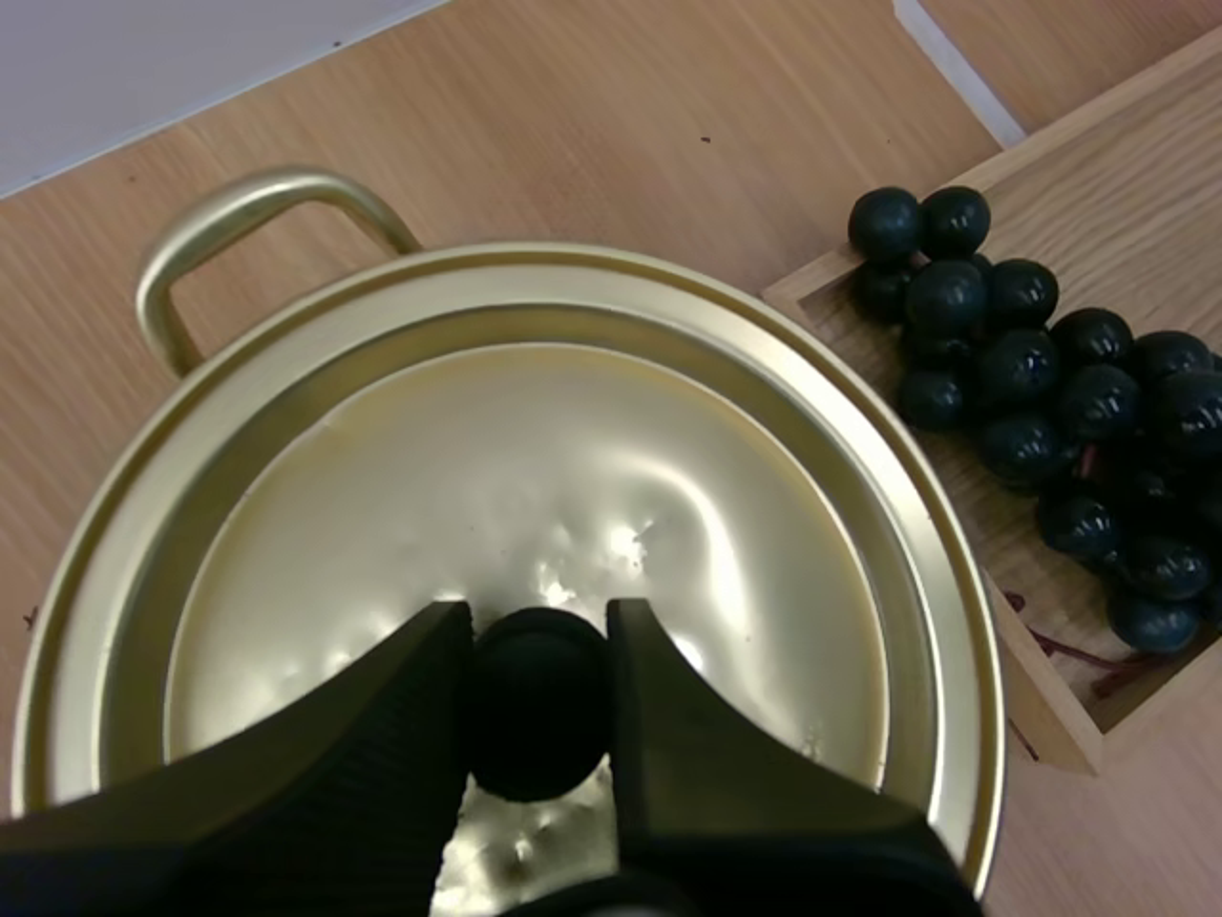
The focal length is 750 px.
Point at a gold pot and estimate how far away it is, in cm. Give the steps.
Location: (506, 428)
Edge pixels: (103, 486), (971, 557)
Size in pixels = √((971 − 103)² + (557 − 486)²) = 871 px
Actual size ≈ 16.6 cm
Depth = focal length × actual size ÷ size in pixels = 750 × 16.6 ÷ 871 = 14.3 cm
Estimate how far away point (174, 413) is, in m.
0.138
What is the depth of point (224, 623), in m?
0.137
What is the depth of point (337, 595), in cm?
14.0
